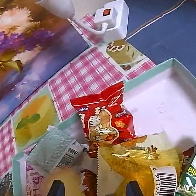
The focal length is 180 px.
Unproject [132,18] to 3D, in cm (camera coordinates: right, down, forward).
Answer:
(7.2, -17.0, 35.4)

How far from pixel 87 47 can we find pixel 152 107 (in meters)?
0.20

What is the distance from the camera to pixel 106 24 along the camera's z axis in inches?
12.17

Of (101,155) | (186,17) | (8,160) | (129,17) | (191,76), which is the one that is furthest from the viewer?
(129,17)

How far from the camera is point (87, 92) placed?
0.30m

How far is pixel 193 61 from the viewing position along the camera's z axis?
0.765 feet

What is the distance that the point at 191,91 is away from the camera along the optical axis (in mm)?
205

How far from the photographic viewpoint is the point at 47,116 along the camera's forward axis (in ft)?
1.04

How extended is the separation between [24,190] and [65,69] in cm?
24.0

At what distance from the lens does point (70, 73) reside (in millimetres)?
349

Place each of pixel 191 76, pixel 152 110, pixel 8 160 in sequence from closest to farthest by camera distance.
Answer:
pixel 191 76, pixel 152 110, pixel 8 160

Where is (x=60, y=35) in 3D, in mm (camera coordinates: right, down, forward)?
(-71, -125, 339)

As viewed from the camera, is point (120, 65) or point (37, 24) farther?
point (37, 24)

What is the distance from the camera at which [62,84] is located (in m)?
0.34

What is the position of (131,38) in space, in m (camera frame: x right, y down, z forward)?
(0.061, -0.110, 0.318)

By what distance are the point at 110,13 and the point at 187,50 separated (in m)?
0.15

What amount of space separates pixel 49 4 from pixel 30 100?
9.05 inches

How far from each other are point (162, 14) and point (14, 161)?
1.248ft

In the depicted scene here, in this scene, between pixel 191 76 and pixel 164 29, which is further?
pixel 164 29

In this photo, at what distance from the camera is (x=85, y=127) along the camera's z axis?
19.4 cm

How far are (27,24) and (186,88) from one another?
11.49 inches

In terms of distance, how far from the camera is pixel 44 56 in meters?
0.35
